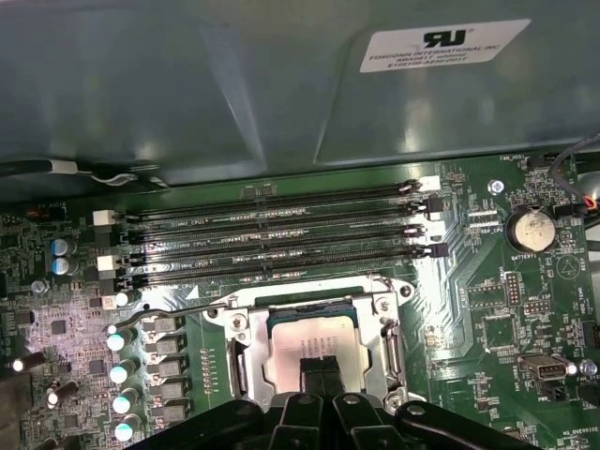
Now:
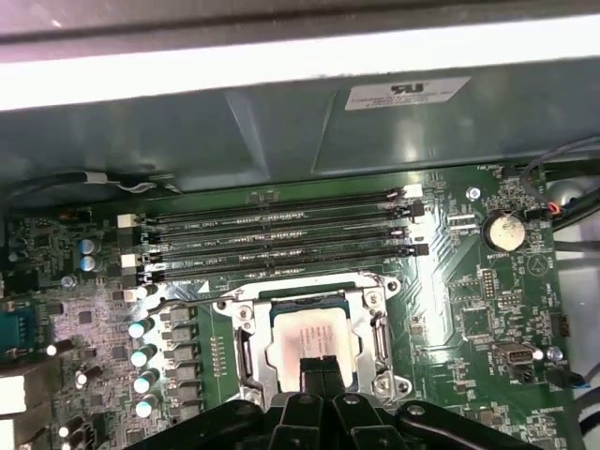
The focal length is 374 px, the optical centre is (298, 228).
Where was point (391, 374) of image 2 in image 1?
[404, 391]
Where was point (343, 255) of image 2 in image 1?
[350, 256]
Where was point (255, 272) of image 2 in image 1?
[250, 276]
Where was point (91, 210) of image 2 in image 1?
[65, 206]
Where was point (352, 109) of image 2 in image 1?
[368, 71]
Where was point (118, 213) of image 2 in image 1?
[94, 209]
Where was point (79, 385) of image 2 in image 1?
[50, 405]
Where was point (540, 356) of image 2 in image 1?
[573, 371]
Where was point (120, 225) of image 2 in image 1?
[96, 222]
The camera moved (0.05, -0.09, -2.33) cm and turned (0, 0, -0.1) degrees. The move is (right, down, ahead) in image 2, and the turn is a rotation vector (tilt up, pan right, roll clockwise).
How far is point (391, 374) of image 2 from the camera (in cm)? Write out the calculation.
Same point in image 1: (404, 391)
Lens distortion: small
With the camera's turn undone = (404, 391) rotated by (0, 0, 0.1) degrees = (404, 391)
Parallax in y = 391 - 374 = 17 px
Pixels from centre = 391 - 228 = 163 px
Depth = (focal length * move down - pixels from centre * move ahead) / parallax = (374 * (-0.09) - 163 * (-2.33)) / 17 = (-33.66 - (-379.79)) / 17 = 346.13 / 17 = 20.4 cm
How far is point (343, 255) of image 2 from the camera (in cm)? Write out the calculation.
Same point in image 1: (350, 256)
Lens distortion: small
With the camera's turn undone = (350, 256) rotated by (0, 0, 0.1) degrees = (350, 256)
Parallax in x = 350 - 343 = 7 px, too small to triangulate
Estimated depth ≈ 20.4 cm
